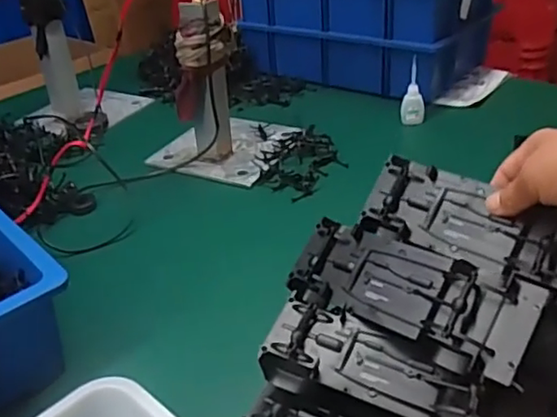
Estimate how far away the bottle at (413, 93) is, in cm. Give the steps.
Opposite edges: (414, 55), (414, 125)
Physical size ~ 11.7 cm
Apparent size = 125 - 55 = 70 px
Focal length ~ 600 px
Depth = focal length * physical size / apparent size = 600 * 11.7 / 70 = 100.3 cm
